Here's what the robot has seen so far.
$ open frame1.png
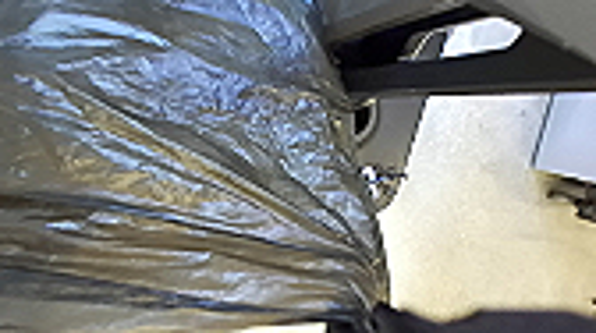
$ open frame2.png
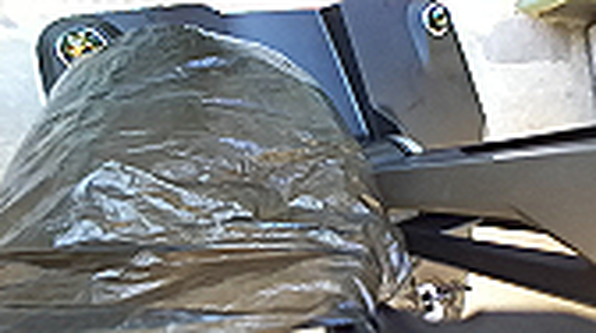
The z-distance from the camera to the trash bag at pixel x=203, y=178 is 14cm.
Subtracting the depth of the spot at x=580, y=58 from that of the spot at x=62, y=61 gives -80cm.
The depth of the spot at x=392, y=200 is 30cm.
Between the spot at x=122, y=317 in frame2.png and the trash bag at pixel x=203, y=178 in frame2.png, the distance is 6cm.
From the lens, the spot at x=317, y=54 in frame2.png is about 53cm away.
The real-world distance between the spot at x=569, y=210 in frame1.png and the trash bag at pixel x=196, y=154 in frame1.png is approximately 193cm.
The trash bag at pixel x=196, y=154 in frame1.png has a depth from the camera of 12cm.
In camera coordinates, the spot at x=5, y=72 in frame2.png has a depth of 56cm.
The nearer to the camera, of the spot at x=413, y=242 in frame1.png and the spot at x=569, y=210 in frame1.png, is the spot at x=413, y=242 in frame1.png.
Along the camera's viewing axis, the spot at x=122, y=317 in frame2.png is 11cm out.
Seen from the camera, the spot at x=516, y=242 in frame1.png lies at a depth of 137cm.
